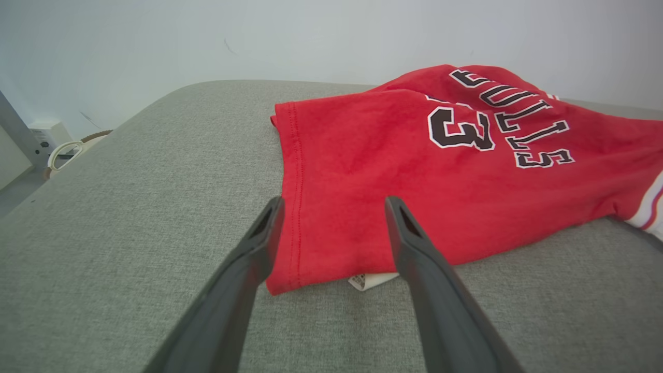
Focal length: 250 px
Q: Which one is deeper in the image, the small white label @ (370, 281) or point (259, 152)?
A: point (259, 152)
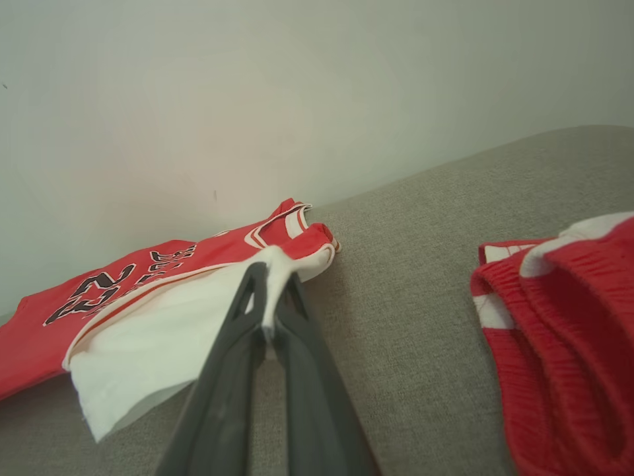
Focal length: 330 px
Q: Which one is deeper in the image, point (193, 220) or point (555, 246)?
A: point (193, 220)
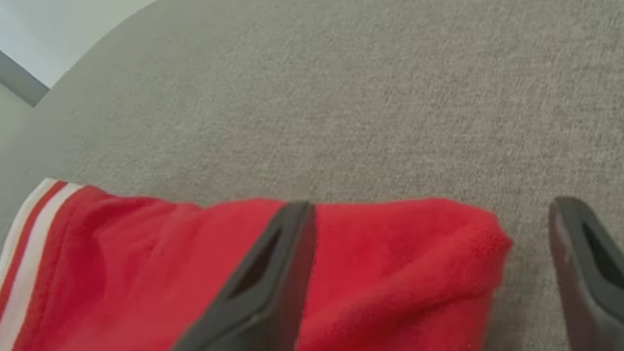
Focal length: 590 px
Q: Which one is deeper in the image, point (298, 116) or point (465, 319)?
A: point (298, 116)
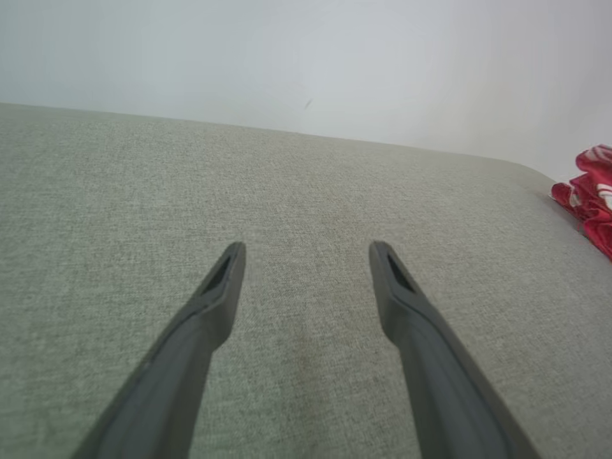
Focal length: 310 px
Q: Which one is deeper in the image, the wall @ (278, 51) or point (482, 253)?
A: the wall @ (278, 51)
